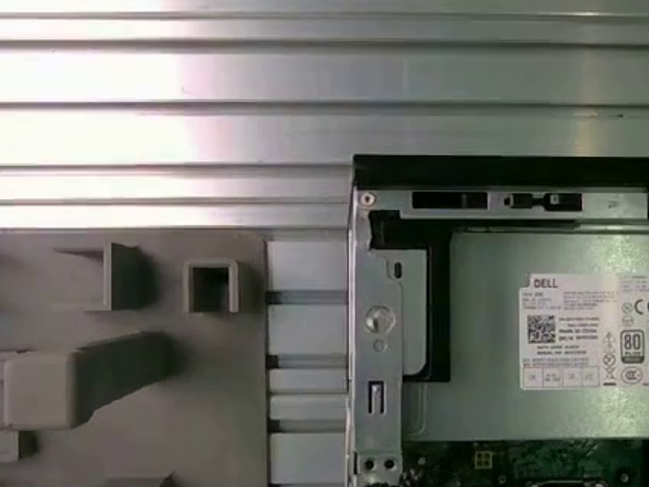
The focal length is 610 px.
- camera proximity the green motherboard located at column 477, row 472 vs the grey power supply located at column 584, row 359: The grey power supply
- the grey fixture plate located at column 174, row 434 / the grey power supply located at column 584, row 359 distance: 250 mm
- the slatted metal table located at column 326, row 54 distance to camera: 388 mm
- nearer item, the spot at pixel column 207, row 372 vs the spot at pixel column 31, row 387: The spot at pixel column 31, row 387
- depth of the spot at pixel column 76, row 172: 387 mm
